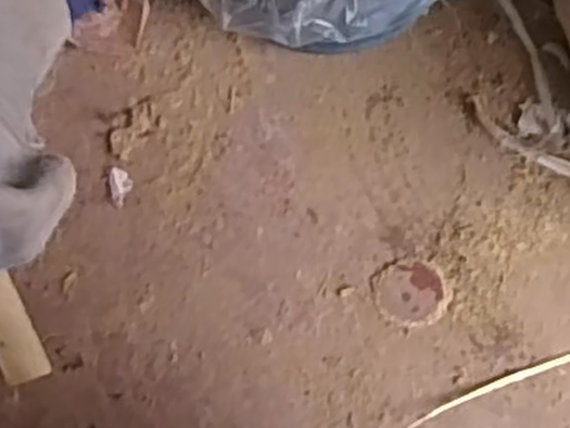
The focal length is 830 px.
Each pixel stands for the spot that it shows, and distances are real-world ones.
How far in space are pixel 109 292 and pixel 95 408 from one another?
104 mm

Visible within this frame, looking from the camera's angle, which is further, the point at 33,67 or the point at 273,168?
the point at 273,168

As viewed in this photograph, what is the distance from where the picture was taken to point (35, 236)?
329 mm

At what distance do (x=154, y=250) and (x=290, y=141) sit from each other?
0.506 ft

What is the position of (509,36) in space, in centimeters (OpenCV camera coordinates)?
(20.3, -16.0, 75.0)

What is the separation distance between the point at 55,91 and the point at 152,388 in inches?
10.73

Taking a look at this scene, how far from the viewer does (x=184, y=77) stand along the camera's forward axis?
74.3cm

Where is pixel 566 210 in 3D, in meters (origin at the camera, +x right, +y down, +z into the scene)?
(0.259, -0.003, 0.751)

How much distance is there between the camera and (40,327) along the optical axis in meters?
0.73

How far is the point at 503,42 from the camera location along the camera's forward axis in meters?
0.75

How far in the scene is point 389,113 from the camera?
0.75m

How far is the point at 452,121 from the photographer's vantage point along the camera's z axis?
75.0cm

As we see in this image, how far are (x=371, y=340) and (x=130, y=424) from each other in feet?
0.75

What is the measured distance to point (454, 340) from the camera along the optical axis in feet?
2.44

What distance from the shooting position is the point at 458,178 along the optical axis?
0.75m

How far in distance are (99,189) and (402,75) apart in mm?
288

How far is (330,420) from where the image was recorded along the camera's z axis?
74.0 centimetres

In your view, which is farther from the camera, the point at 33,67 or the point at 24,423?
the point at 24,423

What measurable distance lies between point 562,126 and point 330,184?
0.22 m

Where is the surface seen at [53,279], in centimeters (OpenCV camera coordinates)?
(-20.2, 5.8, 73.3)
